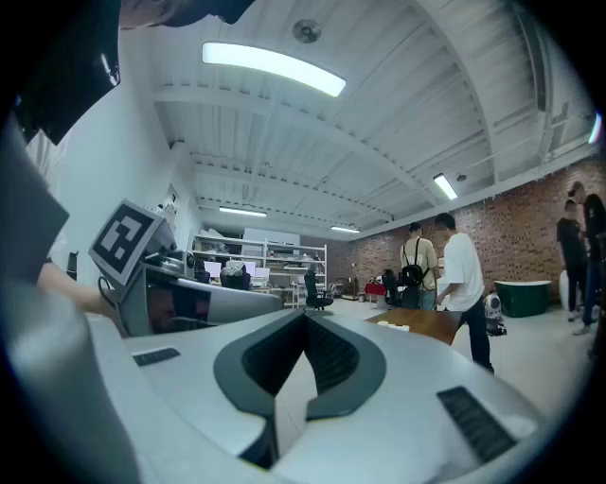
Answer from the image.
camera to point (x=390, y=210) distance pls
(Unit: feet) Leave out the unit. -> 12.6
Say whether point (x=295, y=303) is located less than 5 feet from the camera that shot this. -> no
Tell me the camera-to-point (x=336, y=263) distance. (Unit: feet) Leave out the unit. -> 17.6
